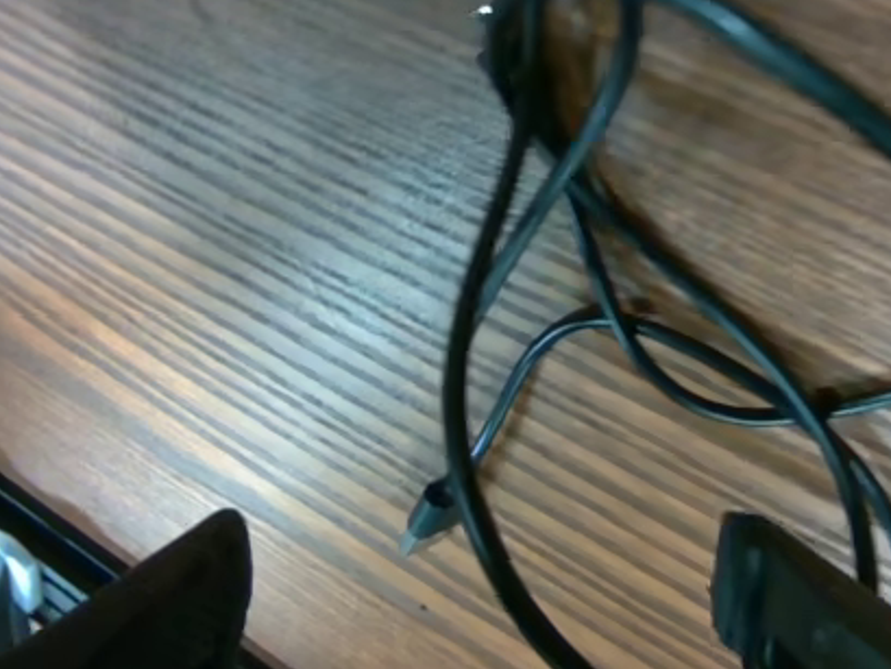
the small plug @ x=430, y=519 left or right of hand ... left
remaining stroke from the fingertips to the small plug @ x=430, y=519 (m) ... 0.07
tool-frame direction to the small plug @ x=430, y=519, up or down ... down
